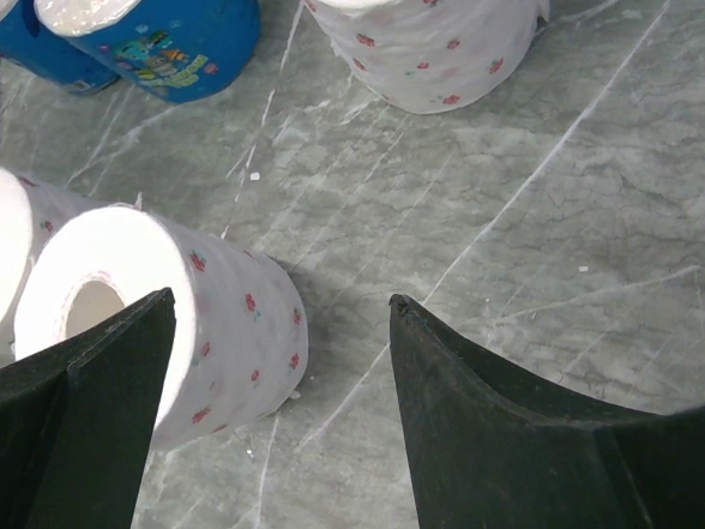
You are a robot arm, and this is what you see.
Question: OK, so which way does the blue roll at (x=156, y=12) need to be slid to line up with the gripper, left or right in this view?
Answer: Right.

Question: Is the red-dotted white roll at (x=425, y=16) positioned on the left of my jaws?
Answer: No.

